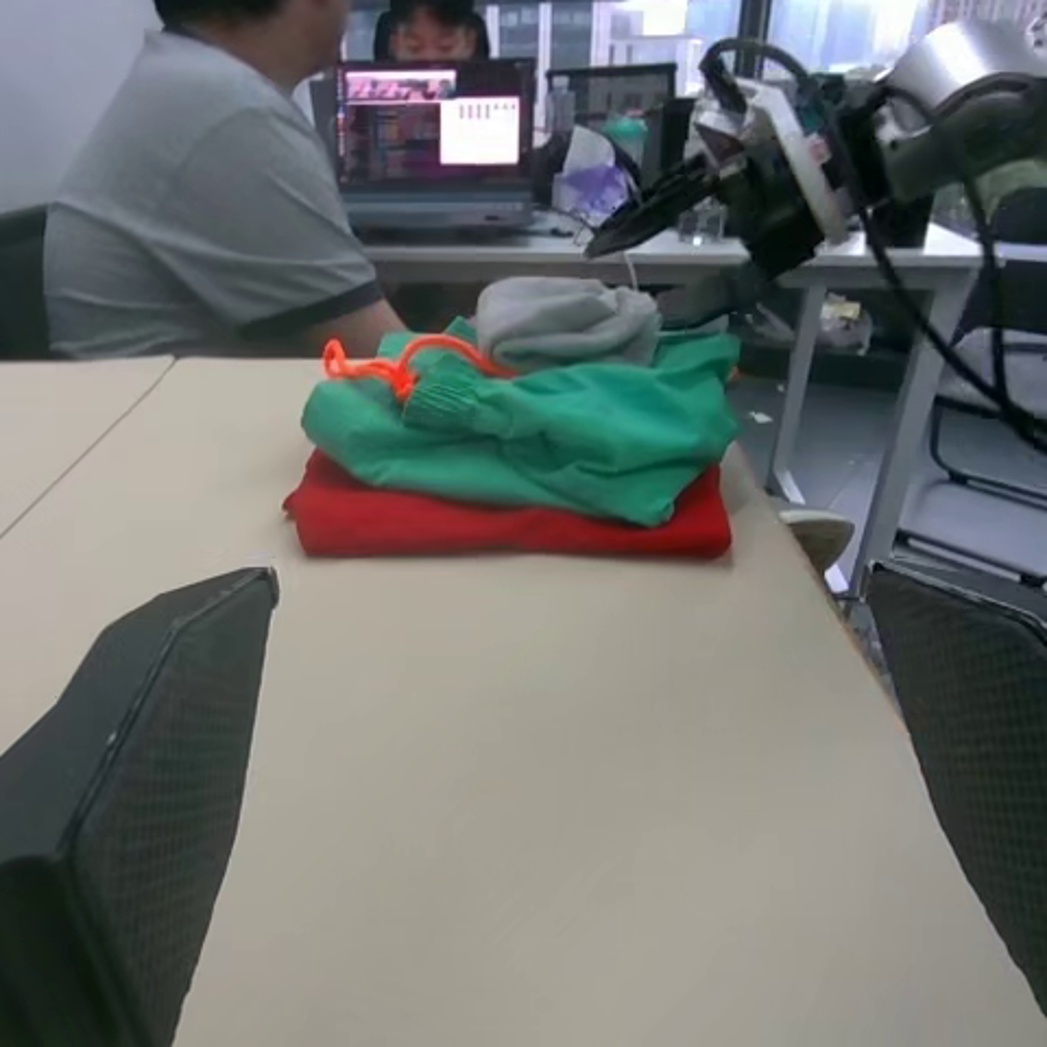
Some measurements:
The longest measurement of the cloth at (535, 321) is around one hundred three millimetres.
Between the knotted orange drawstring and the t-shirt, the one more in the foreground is the knotted orange drawstring.
